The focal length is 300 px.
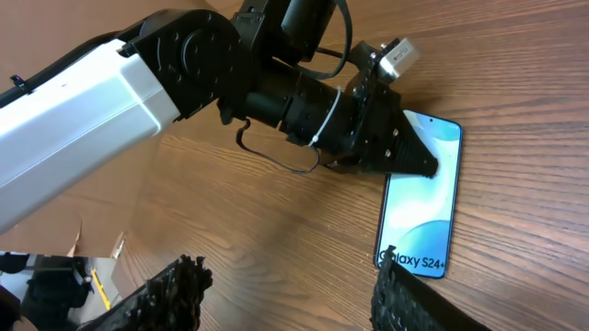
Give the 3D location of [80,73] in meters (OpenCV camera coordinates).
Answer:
(-0.136, -0.059, 0.190)

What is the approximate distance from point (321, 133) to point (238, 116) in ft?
0.242

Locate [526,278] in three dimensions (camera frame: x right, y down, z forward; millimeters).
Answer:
(203, 99, 255)

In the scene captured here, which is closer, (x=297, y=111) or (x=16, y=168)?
(x=16, y=168)

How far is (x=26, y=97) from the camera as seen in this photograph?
189 mm

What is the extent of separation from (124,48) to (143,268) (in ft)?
2.199

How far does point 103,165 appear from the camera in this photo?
201mm

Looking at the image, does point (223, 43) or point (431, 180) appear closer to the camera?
point (223, 43)

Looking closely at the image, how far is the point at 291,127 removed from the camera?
0.258 meters

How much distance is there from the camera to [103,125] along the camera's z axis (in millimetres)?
190

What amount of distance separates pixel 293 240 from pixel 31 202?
0.313m

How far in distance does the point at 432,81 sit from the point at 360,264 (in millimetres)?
240

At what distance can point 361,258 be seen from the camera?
0.359 meters

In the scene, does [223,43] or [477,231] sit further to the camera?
[477,231]

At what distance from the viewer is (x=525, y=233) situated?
0.867ft

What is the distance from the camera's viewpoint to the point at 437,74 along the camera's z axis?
0.362 m

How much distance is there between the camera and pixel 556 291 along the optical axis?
242 mm
